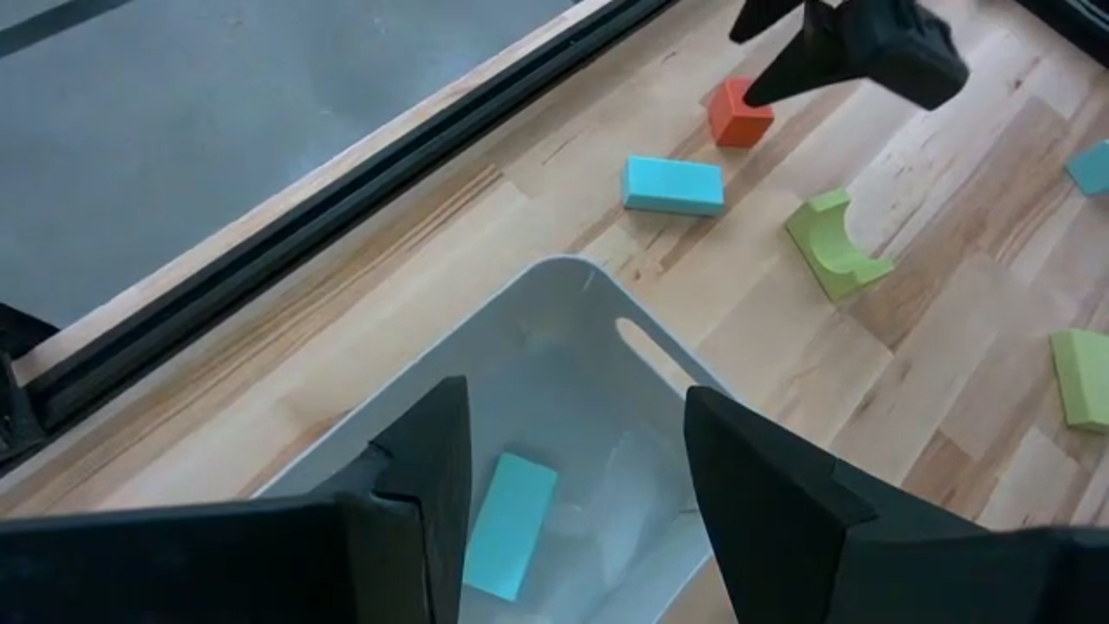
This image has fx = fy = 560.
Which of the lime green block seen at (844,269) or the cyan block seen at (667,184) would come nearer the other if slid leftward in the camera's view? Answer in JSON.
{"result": "the lime green block"}
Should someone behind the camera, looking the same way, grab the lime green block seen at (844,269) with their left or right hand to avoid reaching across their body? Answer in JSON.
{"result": "right"}
